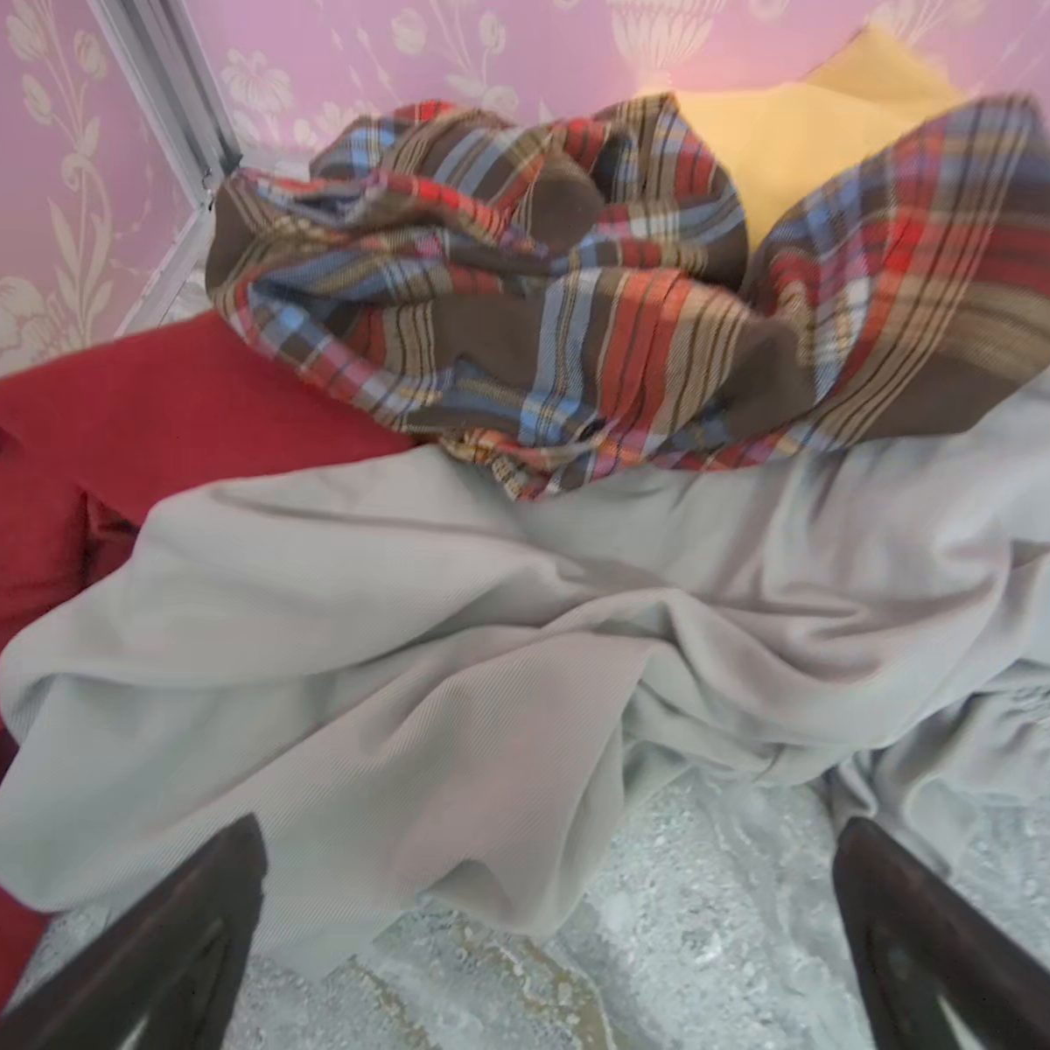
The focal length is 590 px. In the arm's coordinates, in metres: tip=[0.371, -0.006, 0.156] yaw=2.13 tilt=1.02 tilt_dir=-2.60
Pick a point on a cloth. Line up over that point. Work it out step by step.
Cloth: at (73, 443)
Going straight down, the gripper lands at: (532, 875)
Gap right in the image ≈ -0.149 m
Gap up in the image ≈ 0.114 m
Image right, in the arm's axes = (cos(yaw), sin(yaw)) = (cos(2.13), sin(2.13)) = (-0.531, 0.848)
Image up, in the arm's axes = (-sin(yaw), cos(yaw)) = (-0.848, -0.531)
Move = gap right × image right + gap up × image up = -0.149 × (-0.531, 0.848) + 0.114 × (-0.848, -0.531) = (-0.018, -0.187) m
New position = tip + move = (0.371, -0.006) + (-0.018, -0.187) = (0.353, -0.193) m
Length of the move = √((-0.018)² + (-0.187)²) = 0.188 m
Lined up before moving (within 0.02 m)? 0.188 ≥ 0.02, so no
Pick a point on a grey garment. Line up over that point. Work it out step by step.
Grey garment: at (382, 658)
Going straight down, the gripper lands at: (532, 875)
Gap right in the image ≈ -0.048 m
Gap up in the image ≈ 0.057 m
Image right, in the arm's axes = (cos(yaw), sin(yaw)) = (cos(2.13), sin(2.13)) = (-0.531, 0.848)
Image up, in the arm's axes = (-sin(yaw), cos(yaw)) = (-0.848, -0.531)
Move = gap right × image right + gap up × image up = -0.048 × (-0.531, 0.848) + 0.057 × (-0.848, -0.531) = (-0.023, -0.071) m
New position = tip + move = (0.371, -0.006) + (-0.023, -0.071) = (0.348, -0.077) m
Length of the move = √((-0.023)² + (-0.071)²) = 0.075 m
Lined up before moving (within 0.02 m)? 0.075 ≥ 0.02, so no
